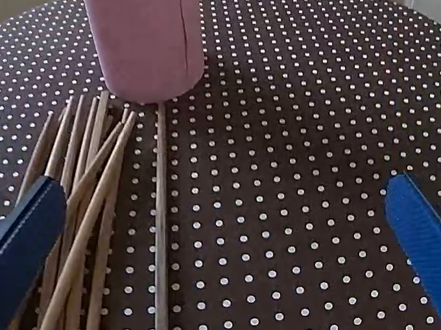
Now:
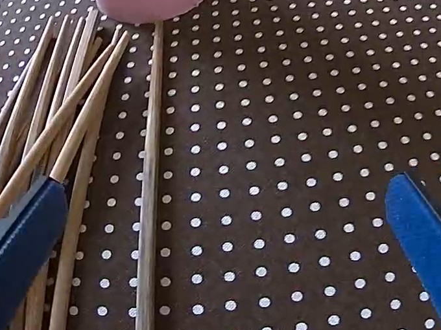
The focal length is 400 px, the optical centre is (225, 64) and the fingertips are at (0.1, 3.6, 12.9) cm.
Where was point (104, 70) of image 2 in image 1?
[118, 143]
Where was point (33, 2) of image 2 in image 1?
[47, 79]
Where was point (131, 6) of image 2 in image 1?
[137, 88]
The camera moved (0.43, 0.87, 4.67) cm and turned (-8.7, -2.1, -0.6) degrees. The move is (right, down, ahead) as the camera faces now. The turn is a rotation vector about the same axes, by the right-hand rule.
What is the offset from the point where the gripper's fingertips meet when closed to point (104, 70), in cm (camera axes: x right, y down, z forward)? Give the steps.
Same point in image 1: (118, 143)
Lens distortion: small
Corrected for the turn = (118, 143) rotated by (8.7, 2.1, 0.6) degrees = (135, 80)
Disparity in x = 135 - 104 = 31 px
Pixels from centre = 135 - 225 = -90 px
Depth = (focal length · move right - pixels from centre · move ahead) / disparity = (400 · 0.43 - (-90) · 4.67) / 31 = (172 - (-420.3)) / 31 = 592.3 / 31 = 19.1 cm
Right of the camera ≈ -6.0 cm
Down from the camera ≈ 0.3 cm
From the fingertips = (right, down, depth) - fingertips = (-6.0, 0.3, 19.1) - (0.1, 3.6, 12.9) = (-6.1, -3.3, 6.2) cm
Would closing now pinch that exact spot? no
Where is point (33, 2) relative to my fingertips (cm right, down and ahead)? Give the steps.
Same point in image 1: (47, 79)
Lens distortion: too large to triangulate
Estimated depth ≈ 26.7 cm
Right of the camera ≈ -14.1 cm
Down from the camera ≈ -4.6 cm
From the fingertips = (right, down, depth) - fingertips = (-14.1, -4.6, 26.7) - (0.1, 3.6, 12.9) = (-14.2, -8.2, 13.8) cm
Would closing now pinch that exact spot? no
